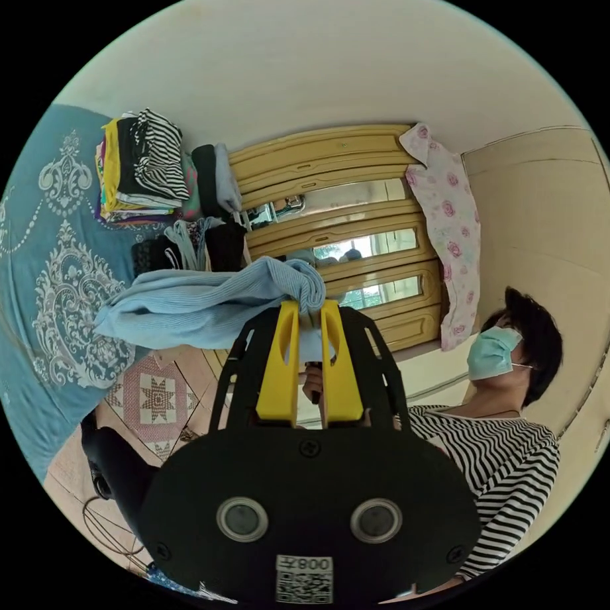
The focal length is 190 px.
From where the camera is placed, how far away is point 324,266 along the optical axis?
1.173m

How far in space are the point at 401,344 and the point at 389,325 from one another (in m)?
0.231

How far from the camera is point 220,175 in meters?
0.629

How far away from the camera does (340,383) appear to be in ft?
0.235

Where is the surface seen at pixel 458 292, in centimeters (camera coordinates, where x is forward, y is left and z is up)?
(114.8, -118.9, 10.3)

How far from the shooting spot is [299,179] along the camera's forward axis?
1.060m

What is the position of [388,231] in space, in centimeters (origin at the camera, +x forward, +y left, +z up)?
(115.5, -57.4, 51.0)

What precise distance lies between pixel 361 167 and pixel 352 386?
1.447 m

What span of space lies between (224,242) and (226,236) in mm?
18

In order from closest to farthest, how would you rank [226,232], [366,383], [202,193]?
1. [366,383]
2. [226,232]
3. [202,193]

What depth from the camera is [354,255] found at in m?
1.172

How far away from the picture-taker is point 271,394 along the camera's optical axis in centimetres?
6.8

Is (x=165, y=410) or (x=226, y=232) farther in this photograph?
(x=165, y=410)

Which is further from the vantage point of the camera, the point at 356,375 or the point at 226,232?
the point at 226,232

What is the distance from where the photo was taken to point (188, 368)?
51.15 inches

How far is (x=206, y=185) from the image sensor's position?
592 mm

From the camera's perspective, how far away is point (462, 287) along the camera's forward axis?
113.8 cm

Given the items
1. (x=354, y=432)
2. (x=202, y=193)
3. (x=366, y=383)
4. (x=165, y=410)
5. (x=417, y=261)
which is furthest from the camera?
(x=417, y=261)

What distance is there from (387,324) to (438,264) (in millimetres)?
635

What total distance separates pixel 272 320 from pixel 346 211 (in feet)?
3.910

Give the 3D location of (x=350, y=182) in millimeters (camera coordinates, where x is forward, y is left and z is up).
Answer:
(1091, -302, 835)

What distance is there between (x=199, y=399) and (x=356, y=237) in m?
1.748

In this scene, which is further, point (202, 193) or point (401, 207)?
point (401, 207)
